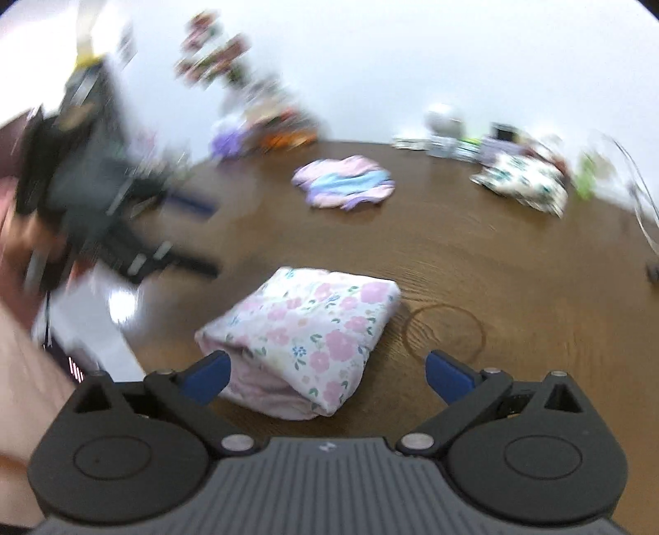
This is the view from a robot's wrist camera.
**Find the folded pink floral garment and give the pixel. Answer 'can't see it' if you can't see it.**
column 305, row 329

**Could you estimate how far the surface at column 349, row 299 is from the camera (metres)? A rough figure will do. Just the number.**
0.26

